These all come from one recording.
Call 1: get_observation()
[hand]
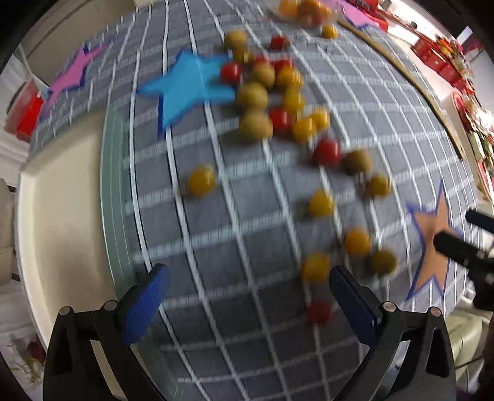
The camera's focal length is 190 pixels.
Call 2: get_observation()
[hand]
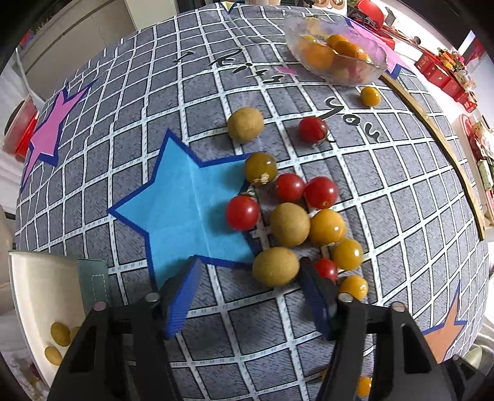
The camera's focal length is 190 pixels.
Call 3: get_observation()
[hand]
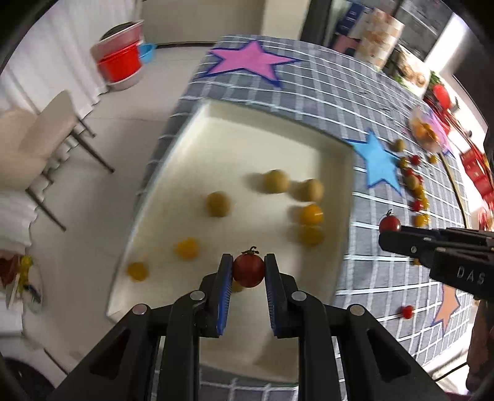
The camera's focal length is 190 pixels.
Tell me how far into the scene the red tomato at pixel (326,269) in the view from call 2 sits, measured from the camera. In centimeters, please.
The red tomato at pixel (326,269) in the view from call 2 sits about 11 centimeters away.

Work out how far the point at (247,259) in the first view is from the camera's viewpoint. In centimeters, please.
The camera is 20 centimeters from the point at (247,259) in the first view.

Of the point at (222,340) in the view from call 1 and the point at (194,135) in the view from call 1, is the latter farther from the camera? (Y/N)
Y.

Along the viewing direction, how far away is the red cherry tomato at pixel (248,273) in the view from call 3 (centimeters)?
That's 11 centimeters.

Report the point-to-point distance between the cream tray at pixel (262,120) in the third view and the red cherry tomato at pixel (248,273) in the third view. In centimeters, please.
Estimated: 20 centimeters.

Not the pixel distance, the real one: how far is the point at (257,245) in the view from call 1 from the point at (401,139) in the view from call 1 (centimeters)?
Best guess: 29 centimeters.

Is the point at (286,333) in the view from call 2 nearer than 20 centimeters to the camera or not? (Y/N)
Y.

